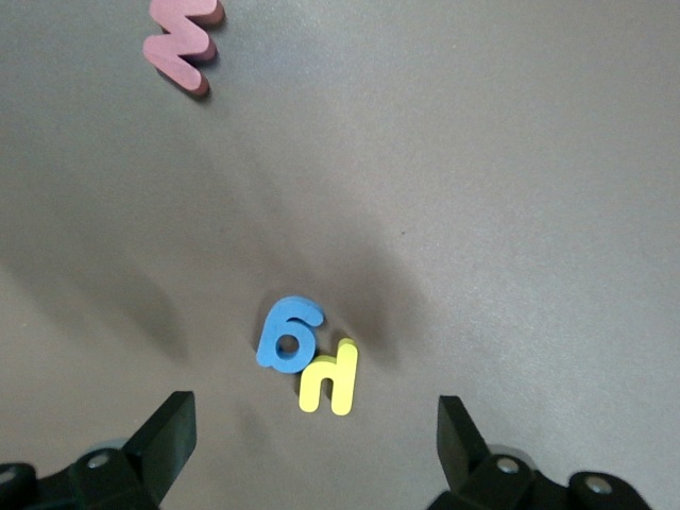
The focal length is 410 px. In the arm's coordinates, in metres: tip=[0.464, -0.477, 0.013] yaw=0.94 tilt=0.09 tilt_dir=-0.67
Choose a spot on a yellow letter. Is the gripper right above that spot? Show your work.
Yellow letter: at (338, 369)
Going straight down, the gripper lands at: (319, 401)
Error right in the image ≈ 0.008 m
Error up in the image ≈ 0.014 m
Image right, in the arm's axes = (cos(yaw), sin(yaw)) = (cos(0.94), sin(0.94)) = (0.590, 0.808)
Image up, in the arm's axes = (-sin(yaw), cos(yaw)) = (-0.808, 0.590)
Move = error right × image right + error up × image up = 0.008 × (0.590, 0.808) + 0.014 × (-0.808, 0.590) = (-0.007, 0.015) m
Goal = tip + move = (0.464, -0.477) + (-0.007, 0.015) = (0.457, -0.462) m
Length of the move = √((-0.007)² + 0.015²) = 0.017 m
Lined up (within 0.02 m)? 0.017 < 0.02, so yes
